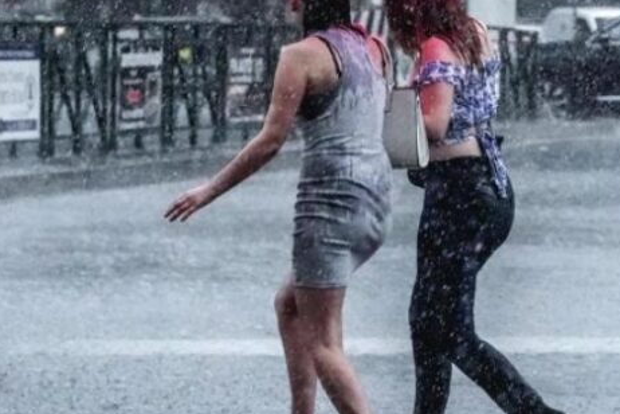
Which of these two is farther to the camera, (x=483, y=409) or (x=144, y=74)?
(x=144, y=74)

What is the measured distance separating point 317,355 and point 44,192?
12.4m

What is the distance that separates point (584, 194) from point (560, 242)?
4.35 metres

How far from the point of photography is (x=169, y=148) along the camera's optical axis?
23.4 m

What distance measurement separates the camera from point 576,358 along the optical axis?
10626 mm

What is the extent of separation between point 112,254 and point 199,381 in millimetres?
5085

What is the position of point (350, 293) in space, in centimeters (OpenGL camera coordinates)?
(21, -43, -1299)

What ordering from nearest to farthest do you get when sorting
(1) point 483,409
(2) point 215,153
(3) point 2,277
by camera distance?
(1) point 483,409, (3) point 2,277, (2) point 215,153

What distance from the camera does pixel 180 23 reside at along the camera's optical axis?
2395cm

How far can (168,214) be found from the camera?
23.8 ft

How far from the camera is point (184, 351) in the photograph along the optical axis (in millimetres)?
10727

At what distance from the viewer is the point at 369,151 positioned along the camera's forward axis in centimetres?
745

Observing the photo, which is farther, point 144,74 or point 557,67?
point 557,67

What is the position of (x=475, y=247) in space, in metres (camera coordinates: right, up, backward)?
(0.50, -0.12, -7.74)

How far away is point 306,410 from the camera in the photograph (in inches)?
308

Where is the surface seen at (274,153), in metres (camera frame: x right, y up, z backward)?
(-0.10, 0.15, -7.48)

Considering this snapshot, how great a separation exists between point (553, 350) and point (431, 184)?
10.8ft

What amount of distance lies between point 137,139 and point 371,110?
52.1 feet

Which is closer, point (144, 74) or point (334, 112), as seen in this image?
point (334, 112)

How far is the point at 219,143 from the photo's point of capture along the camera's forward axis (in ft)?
79.4

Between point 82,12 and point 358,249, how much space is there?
2712 cm

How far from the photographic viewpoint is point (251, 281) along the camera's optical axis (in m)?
13.5

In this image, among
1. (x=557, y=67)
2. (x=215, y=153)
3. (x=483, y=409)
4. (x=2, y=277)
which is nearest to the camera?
(x=483, y=409)
